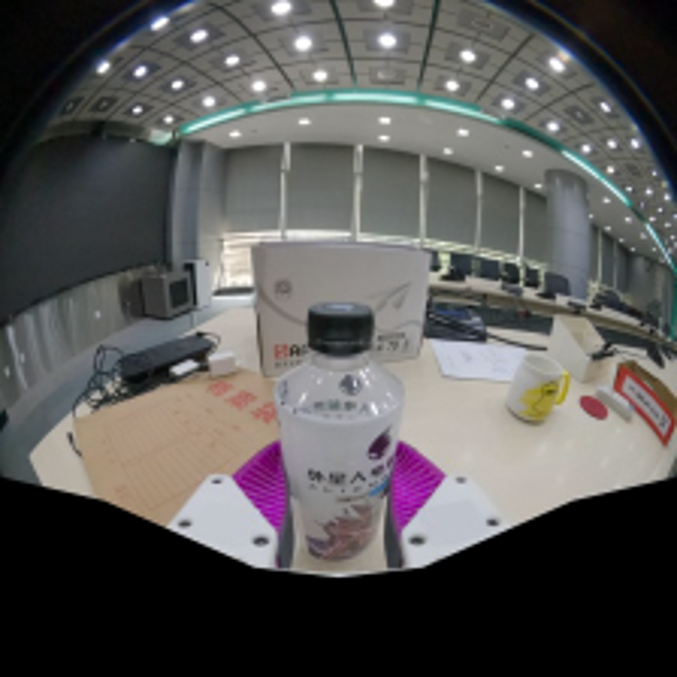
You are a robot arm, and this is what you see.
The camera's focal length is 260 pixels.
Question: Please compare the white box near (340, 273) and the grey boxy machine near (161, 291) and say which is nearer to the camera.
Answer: the white box

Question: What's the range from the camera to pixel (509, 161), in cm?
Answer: 329.7 centimetres

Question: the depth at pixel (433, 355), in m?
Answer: 0.561 metres

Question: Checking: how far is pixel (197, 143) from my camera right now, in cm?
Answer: 311.8 centimetres

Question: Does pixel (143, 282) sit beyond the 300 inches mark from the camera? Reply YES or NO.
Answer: NO

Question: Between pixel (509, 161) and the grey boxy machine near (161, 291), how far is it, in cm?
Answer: 628.7 centimetres

